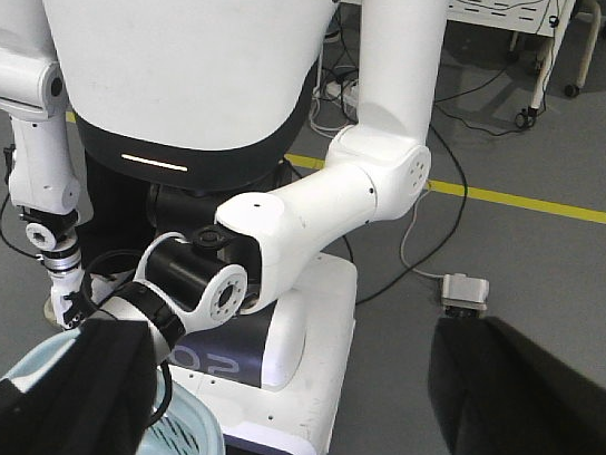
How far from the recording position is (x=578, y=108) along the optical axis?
7.889ft

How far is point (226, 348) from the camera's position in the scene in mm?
955

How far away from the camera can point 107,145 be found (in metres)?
0.61

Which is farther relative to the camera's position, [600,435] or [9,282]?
[9,282]

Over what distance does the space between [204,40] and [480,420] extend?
0.47 m

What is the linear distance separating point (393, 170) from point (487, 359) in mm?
479

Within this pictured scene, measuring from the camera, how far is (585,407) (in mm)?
84

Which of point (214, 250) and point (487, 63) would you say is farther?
point (487, 63)

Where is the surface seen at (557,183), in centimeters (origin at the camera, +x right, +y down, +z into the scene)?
(92.2, -16.1, 202.5)

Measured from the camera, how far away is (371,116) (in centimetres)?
59.2

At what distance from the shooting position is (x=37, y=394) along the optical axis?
3.57 inches

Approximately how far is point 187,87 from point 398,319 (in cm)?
114.2

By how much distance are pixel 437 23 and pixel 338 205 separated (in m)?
0.20

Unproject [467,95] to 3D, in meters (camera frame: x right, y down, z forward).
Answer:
(0.729, -0.588, 2.454)

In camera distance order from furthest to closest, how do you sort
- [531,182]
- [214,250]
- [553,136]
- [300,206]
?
[553,136], [531,182], [300,206], [214,250]

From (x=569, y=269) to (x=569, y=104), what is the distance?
1.04m

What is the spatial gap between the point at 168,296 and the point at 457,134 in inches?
78.70

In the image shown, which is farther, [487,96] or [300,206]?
[487,96]

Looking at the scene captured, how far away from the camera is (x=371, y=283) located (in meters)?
1.63

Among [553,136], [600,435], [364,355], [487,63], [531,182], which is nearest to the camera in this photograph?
[600,435]

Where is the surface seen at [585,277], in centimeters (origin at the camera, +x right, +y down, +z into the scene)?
(85.2, 14.9, 170.0)

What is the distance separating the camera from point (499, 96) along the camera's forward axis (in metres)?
2.46

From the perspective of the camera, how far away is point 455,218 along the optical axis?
1.86 meters
